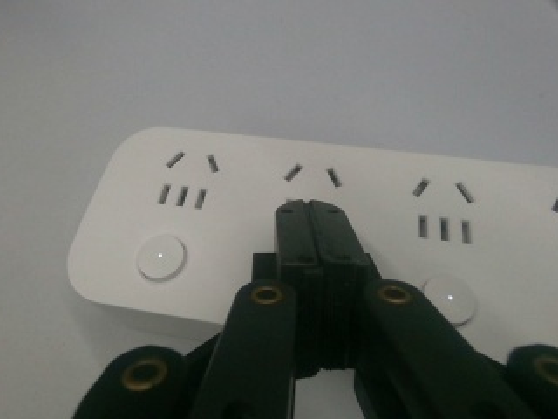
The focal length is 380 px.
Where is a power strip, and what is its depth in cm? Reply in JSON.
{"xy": [227, 210], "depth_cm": 12.5}
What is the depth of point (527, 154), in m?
0.168
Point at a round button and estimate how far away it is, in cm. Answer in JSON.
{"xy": [161, 255], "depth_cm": 11.6}
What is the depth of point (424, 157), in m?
0.131
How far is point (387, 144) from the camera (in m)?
0.175
